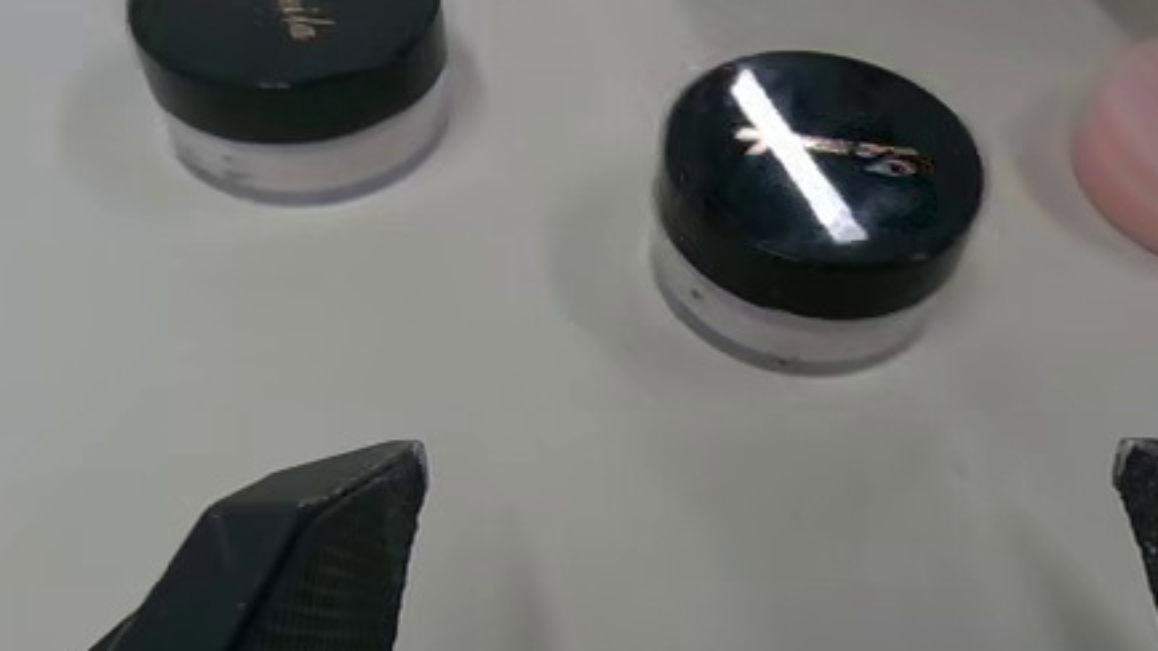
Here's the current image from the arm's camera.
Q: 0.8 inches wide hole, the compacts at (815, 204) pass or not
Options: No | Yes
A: No
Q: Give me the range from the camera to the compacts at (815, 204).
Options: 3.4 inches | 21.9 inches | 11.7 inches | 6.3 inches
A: 6.3 inches
